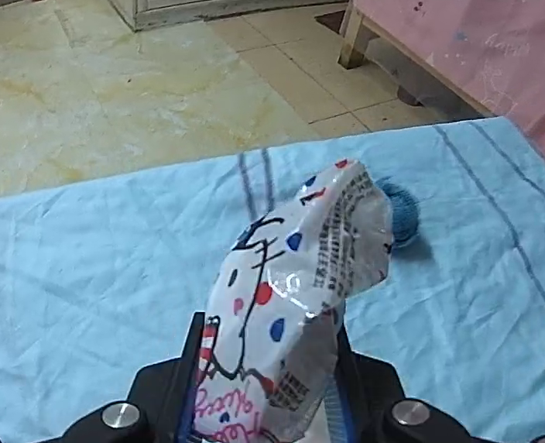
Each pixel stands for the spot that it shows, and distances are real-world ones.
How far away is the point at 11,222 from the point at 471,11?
56.91 inches

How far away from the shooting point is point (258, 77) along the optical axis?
5.639ft

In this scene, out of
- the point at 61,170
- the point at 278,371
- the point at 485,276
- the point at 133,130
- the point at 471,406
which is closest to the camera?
the point at 278,371

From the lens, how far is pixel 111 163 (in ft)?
4.364

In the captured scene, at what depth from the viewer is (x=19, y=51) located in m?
1.664

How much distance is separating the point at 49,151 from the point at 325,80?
1.040 meters

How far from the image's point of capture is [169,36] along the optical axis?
1835mm

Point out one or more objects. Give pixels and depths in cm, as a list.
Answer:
- shiny white cartoon snack bag (293, 308): 8.5 cm
- blue cloth table (30, 300): 21.4 cm

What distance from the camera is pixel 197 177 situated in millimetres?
283

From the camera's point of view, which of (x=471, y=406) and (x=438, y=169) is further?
(x=438, y=169)

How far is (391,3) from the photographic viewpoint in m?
1.502

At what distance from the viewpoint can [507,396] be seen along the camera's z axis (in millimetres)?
216

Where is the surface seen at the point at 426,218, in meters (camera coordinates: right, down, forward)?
(0.097, -0.001, 0.290)

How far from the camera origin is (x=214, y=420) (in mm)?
87

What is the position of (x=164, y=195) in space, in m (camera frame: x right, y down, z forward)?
(-0.062, -0.015, 0.270)

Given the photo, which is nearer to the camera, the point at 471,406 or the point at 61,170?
the point at 471,406

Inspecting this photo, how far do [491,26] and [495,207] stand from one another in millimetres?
1222

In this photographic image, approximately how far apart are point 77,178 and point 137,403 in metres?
1.308
